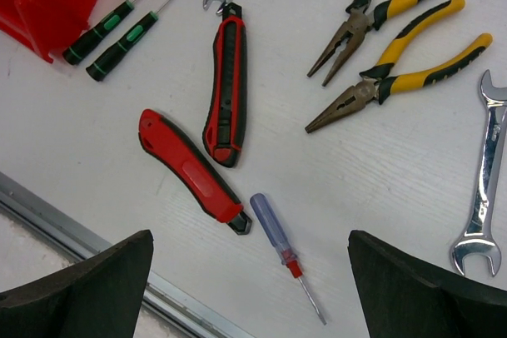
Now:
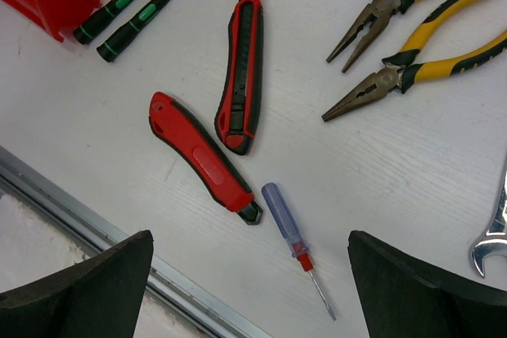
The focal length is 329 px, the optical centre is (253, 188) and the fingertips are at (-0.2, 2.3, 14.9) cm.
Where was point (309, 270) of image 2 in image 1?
[298, 276]
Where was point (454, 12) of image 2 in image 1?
[423, 28]
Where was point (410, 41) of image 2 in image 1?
[384, 55]
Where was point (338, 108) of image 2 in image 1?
[320, 120]
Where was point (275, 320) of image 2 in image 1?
[268, 328]
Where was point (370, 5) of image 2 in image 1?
[346, 23]
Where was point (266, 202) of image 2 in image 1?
[255, 212]
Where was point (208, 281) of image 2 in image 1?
[201, 292]
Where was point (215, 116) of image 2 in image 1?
[203, 130]
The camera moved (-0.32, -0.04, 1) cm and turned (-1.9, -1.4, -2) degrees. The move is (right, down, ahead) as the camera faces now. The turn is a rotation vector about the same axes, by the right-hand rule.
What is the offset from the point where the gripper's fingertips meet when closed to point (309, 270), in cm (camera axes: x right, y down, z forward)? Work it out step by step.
Same point in image 1: (298, 276)
Lens distortion: small
Without the rotation = (298, 276) rotated by (1.9, 1.4, 2) degrees = (303, 266)
Disparity in x = 303 - 309 = -6 px, too small to triangulate
Estimated depth ≈ 28.2 cm
Right of the camera = (x - centre x) · depth / focal length = (309 - 253) · 28.2 / 329 = 4.8 cm
Down from the camera = (y - centre y) · depth / focal length = (270 - 188) · 28.2 / 329 = 7.0 cm
Offset = (right, down, depth) - fingertips = (4.8, 7.0, 28.2) - (-0.2, 2.3, 14.9) = (5.0, 4.7, 13.3) cm
Between the fingers? no
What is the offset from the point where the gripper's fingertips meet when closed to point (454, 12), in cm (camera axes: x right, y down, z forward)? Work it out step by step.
Same point in image 1: (423, 28)
Lens distortion: small
Without the rotation = (423, 28) rotated by (1.9, 1.4, 2) degrees = (442, 18)
Disparity in x = 442 - 454 = -12 px
Pixels from centre = 442 - 253 = 189 px
Depth = (focal length · move right - pixels from centre · move ahead) / disparity = (329 · (-0.32) - 189 · 1) / (-12) = (-105.28 - 189) / (-12) = -294.28 / (-12) = 24.5 cm
Right of the camera ≈ 15.2 cm
Down from the camera ≈ -13.3 cm
Offset = (right, down, depth) - fingertips = (15.2, -13.3, 24.5) - (-0.2, 2.3, 14.9) = (15.4, -15.6, 9.6) cm
Between the fingers? no
